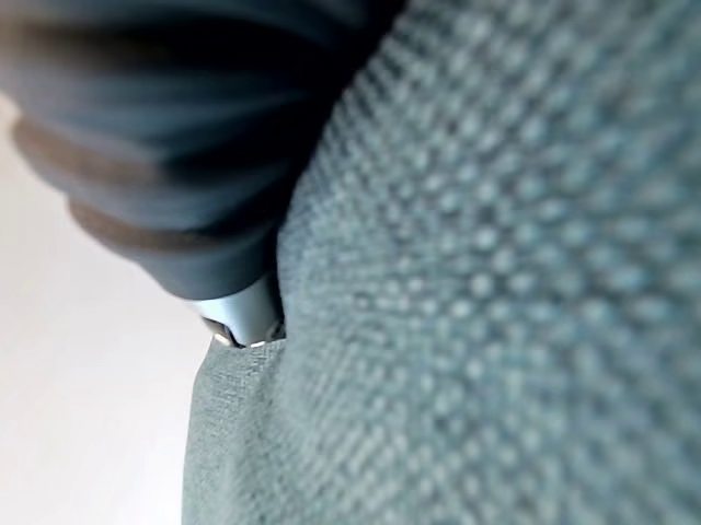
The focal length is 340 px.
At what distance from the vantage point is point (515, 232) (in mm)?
45

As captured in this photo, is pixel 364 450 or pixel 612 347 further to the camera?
pixel 364 450

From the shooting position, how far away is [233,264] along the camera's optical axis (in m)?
0.077

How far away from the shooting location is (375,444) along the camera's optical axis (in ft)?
0.203

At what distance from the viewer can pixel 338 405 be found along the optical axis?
68 millimetres

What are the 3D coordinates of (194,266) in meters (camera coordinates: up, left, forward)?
(0.003, 0.031, 0.077)

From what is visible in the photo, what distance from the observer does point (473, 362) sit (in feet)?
0.159

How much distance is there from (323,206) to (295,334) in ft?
0.106

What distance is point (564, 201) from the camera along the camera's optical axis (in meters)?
0.042

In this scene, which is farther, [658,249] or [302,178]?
[302,178]

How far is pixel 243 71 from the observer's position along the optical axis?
0.047 m

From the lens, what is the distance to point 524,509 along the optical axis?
0.142 feet

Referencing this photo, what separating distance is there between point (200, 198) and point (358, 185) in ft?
0.091

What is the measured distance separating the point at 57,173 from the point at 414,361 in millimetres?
71

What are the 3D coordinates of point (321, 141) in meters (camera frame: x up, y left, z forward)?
(0.025, 0.002, 0.063)

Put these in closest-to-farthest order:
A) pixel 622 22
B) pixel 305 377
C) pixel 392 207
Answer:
pixel 622 22, pixel 392 207, pixel 305 377

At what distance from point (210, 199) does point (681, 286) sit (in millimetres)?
64

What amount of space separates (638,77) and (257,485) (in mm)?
103

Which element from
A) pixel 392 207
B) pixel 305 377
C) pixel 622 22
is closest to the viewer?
pixel 622 22

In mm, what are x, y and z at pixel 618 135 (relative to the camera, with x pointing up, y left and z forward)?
(16, -31, 37)

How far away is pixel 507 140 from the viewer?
44 millimetres

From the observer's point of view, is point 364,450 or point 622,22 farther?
point 364,450

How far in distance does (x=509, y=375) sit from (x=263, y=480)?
6.9 cm
